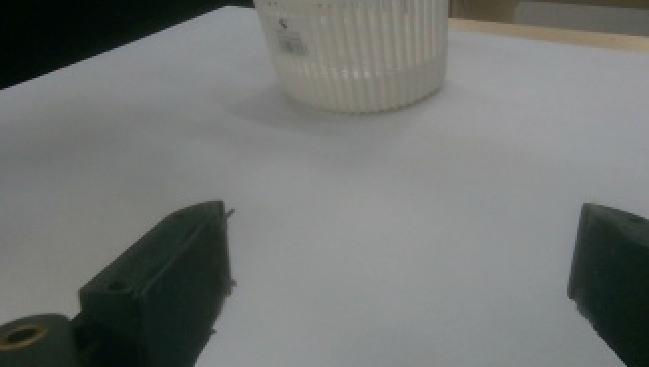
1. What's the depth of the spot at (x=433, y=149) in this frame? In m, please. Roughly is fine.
Approximately 0.28 m
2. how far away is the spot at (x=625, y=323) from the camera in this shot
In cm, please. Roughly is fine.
Approximately 8 cm
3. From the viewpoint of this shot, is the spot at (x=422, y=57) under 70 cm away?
Yes
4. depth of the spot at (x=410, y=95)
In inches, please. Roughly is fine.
Approximately 13 in
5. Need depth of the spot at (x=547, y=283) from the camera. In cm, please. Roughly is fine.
Approximately 18 cm
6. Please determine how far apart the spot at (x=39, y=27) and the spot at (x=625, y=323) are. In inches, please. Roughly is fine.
Approximately 27 in
